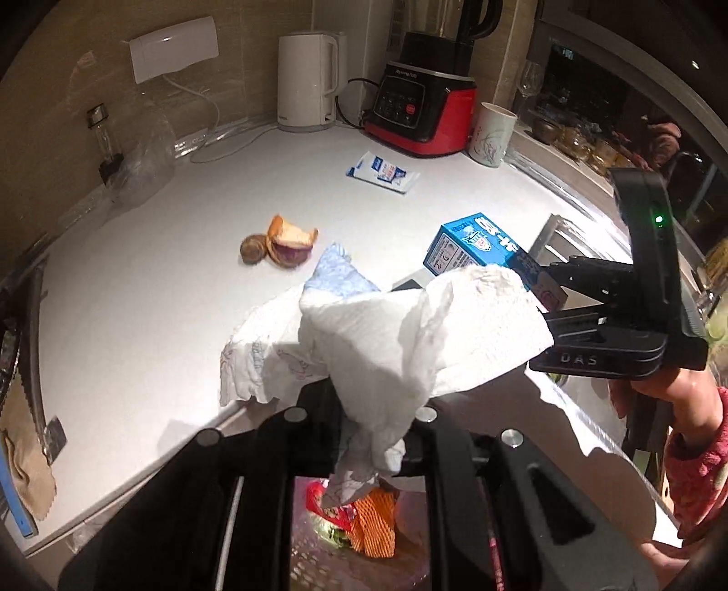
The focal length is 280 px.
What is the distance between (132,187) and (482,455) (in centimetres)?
59.6

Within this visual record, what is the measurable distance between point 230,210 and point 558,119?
85.1cm

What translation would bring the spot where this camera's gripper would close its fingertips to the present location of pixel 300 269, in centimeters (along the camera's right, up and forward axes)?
(-6.7, 6.5, 18.4)

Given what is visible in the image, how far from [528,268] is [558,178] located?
0.525 m

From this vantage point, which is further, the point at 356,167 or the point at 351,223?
the point at 356,167

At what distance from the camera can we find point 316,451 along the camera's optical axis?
0.066m

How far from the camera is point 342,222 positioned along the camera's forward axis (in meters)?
0.369

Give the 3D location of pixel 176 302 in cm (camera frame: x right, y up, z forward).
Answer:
(-21.1, -0.7, 27.4)

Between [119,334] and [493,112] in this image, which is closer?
[119,334]

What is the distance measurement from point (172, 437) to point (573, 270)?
0.366 meters

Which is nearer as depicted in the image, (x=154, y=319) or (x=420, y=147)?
(x=154, y=319)

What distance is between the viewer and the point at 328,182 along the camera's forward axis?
1.414 ft

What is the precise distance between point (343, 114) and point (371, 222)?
433 mm

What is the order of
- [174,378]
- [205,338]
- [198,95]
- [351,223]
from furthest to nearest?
1. [198,95]
2. [351,223]
3. [205,338]
4. [174,378]

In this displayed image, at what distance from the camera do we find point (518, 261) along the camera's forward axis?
0.185 metres

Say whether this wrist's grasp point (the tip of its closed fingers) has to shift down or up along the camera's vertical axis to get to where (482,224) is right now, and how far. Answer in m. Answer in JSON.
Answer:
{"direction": "up", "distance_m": 0.091}

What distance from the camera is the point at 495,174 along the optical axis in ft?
1.711

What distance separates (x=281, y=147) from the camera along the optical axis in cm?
51.3

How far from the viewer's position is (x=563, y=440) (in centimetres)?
20.7

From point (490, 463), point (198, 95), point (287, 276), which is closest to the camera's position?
point (490, 463)

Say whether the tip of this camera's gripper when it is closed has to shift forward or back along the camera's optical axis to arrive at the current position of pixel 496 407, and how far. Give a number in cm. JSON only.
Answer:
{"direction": "forward", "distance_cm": 10.2}

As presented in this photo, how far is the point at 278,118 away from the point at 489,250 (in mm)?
630

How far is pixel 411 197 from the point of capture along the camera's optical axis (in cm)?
42.0

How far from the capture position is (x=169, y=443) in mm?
186

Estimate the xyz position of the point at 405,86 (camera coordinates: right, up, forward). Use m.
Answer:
(0.091, 0.411, 0.432)

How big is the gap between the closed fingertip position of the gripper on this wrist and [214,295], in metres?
0.226

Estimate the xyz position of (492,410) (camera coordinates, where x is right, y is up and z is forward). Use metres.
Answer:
(0.128, -0.109, 0.231)
